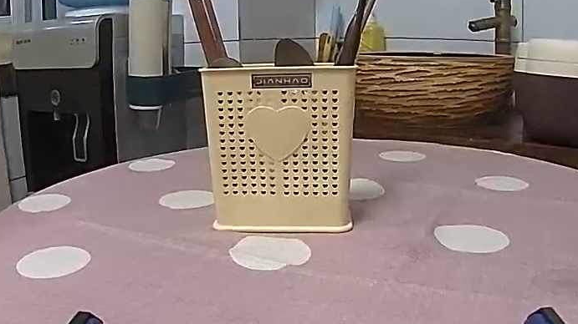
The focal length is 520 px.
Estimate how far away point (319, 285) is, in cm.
37.4
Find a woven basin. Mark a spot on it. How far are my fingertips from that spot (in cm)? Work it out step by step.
Where the fingertips would meet: at (318, 310), depth ≈ 12.9 cm
Woven basin: at (412, 87), depth ≈ 95.7 cm
Forward = object depth - fingertip depth = 95.7 - 12.9 = 82.8 cm
Right of the fingertips ≈ 18.5 cm
Down from the fingertips ≈ -19.1 cm
Total distance = √(forward² + right² + down²) = √(82.8² + 18.5² + (-19.1)²) = 87.0 cm
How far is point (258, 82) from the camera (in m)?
0.445
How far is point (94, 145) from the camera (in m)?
1.013
